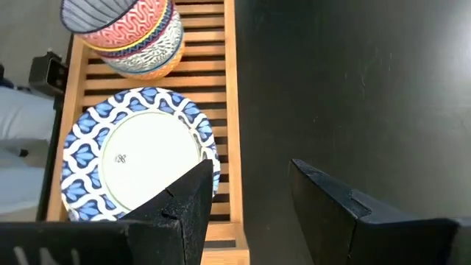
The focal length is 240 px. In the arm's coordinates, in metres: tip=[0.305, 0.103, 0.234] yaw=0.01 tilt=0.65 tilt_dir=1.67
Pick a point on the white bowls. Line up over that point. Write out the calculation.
White bowls: at (136, 159)
Going straight down, the gripper lands at: (254, 192)
Error right in the picture ≈ -0.154 m
Error up in the picture ≈ 0.042 m
Picture right, in the arm's axes = (cos(yaw), sin(yaw)) = (cos(0.01), sin(0.01)) = (1.000, 0.010)
Picture up, in the arm's axes = (-sin(yaw), cos(yaw)) = (-0.010, 1.000)
Move = error right × picture right + error up × picture up = -0.154 × (1.000, 0.010) + 0.042 × (-0.010, 1.000) = (-0.154, 0.040) m
Goal = tip + move = (0.305, 0.103) + (-0.154, 0.040) = (0.151, 0.143) m
Distance to move = √((-0.154)² + 0.040²) = 0.159 m
Lined up to begin with (within 0.02 m)? 0.159 ≥ 0.02, so no
